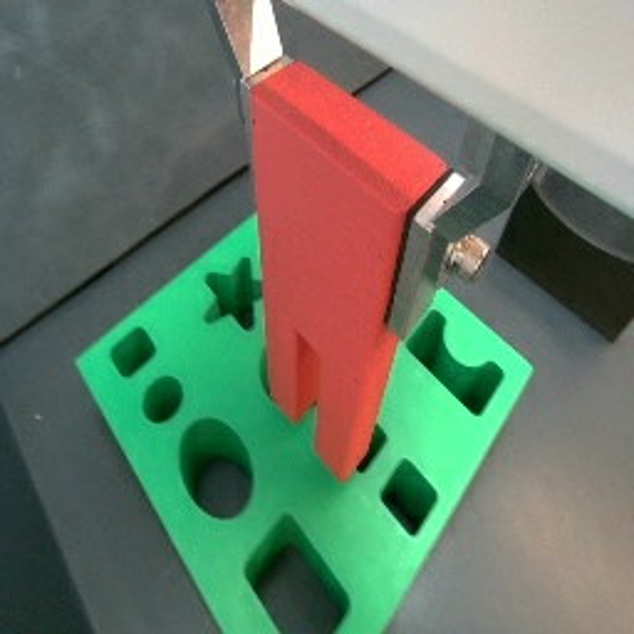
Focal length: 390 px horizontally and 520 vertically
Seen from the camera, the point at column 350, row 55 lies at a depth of 52.1 centimetres.
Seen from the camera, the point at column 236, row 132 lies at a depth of 43.9 centimetres.
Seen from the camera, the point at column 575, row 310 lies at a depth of 35.9 centimetres.
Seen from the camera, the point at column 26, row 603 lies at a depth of 20.8 centimetres.
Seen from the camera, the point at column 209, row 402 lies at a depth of 25.9 centimetres.
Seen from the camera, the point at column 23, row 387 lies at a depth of 31.8 centimetres.
